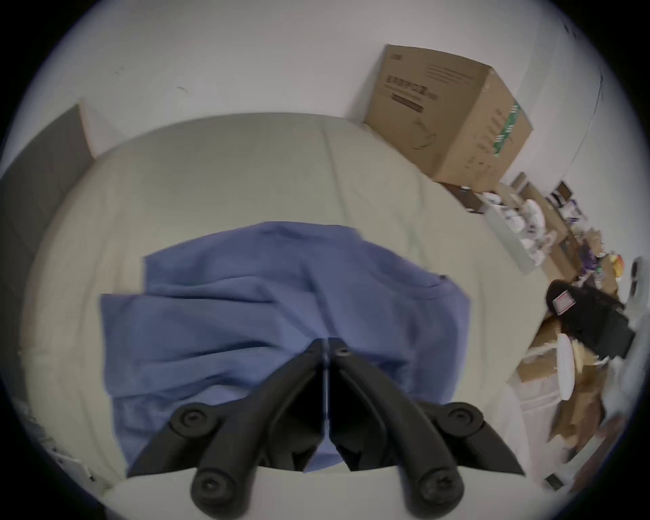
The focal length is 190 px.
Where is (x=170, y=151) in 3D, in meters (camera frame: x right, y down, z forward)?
(-0.483, -0.343, 0.407)

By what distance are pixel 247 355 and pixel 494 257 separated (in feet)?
2.032

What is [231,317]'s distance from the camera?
0.202 metres

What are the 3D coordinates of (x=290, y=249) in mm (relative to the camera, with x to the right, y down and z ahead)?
(-49, -16, 272)

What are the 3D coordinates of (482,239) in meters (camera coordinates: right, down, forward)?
(0.463, -0.062, 0.442)

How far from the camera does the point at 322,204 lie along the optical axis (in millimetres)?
359

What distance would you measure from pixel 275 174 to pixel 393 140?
637 millimetres

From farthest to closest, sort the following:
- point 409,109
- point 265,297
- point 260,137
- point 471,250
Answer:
point 409,109 > point 260,137 > point 471,250 > point 265,297

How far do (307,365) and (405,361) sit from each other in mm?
163

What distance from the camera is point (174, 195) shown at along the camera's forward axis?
30.5cm

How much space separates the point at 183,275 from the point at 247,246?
0.338 feet

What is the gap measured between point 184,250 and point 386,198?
418 millimetres

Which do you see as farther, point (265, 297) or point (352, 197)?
point (352, 197)

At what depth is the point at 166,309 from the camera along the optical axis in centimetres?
18.3

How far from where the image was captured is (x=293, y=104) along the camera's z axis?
71.9 centimetres

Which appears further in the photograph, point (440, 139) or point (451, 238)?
point (440, 139)

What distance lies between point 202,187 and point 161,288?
9.19 inches

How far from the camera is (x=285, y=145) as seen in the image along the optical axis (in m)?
0.494

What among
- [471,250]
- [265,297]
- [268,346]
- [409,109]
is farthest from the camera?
[409,109]

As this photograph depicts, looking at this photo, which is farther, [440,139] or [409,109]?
[409,109]

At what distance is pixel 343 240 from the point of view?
0.973 ft

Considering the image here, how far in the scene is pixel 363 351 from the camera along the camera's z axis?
19.9 centimetres

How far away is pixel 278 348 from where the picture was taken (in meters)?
0.194
